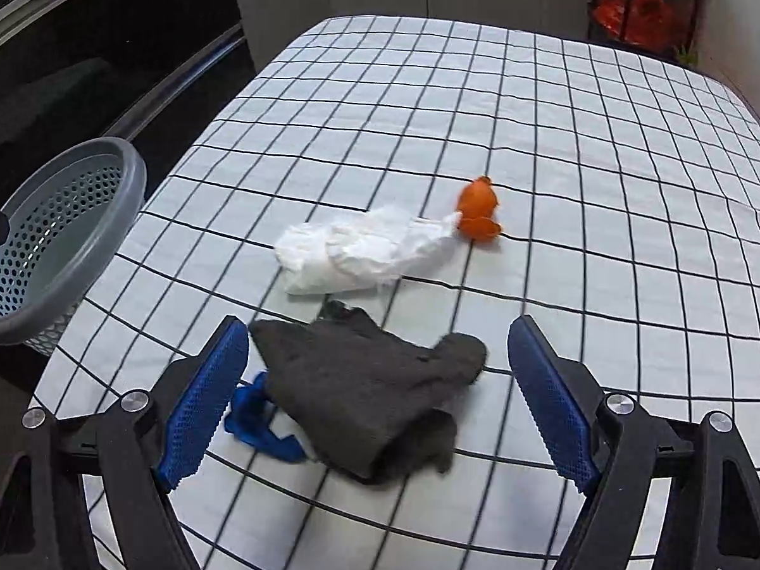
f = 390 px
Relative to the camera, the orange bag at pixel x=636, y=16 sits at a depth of 0.627 m.
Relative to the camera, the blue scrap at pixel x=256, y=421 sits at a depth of 0.176 m.
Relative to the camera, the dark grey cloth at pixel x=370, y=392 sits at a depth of 0.153 m.
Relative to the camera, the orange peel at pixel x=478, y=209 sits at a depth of 0.243 m.
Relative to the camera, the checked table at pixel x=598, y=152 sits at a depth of 0.301 m.
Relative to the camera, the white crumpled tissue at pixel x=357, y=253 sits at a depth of 0.221 m.
